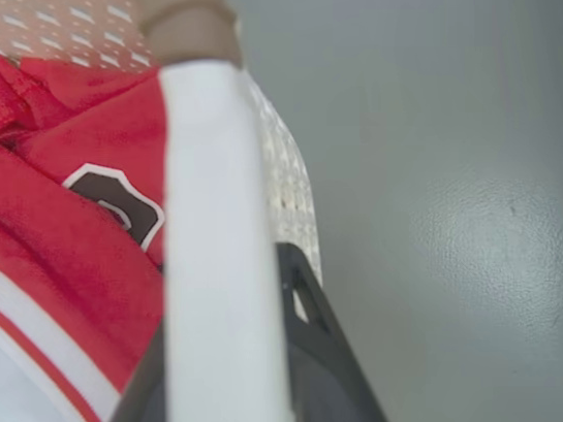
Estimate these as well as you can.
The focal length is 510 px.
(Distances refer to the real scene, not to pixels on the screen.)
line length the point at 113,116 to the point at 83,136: 1.3 cm
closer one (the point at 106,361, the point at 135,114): the point at 106,361
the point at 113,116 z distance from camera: 16.4 cm
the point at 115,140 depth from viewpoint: 16.6 cm
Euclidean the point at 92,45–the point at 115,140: 4.0 cm
